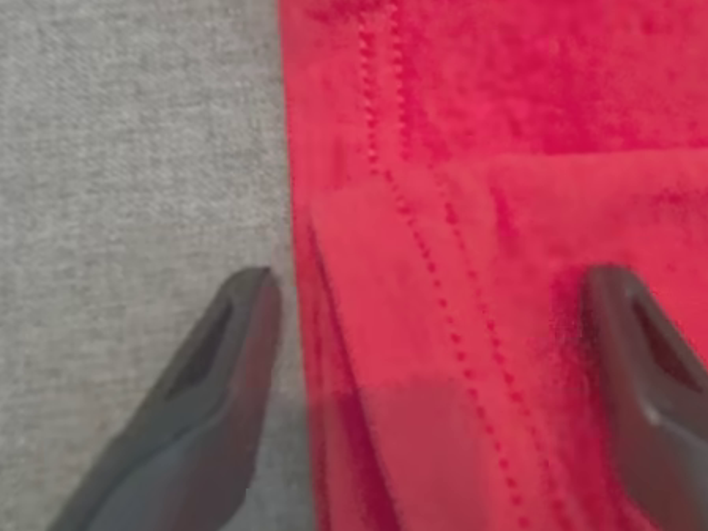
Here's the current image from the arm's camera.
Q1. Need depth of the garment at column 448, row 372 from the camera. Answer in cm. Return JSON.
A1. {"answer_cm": 10}

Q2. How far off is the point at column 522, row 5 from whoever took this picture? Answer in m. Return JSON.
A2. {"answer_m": 0.10}

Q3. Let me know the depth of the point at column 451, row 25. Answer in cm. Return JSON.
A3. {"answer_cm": 11}

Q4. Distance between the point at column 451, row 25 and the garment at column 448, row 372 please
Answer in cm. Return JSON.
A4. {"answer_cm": 5}

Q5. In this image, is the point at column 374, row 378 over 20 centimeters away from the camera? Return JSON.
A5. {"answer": false}

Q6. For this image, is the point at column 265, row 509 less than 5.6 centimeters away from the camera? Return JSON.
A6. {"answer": false}

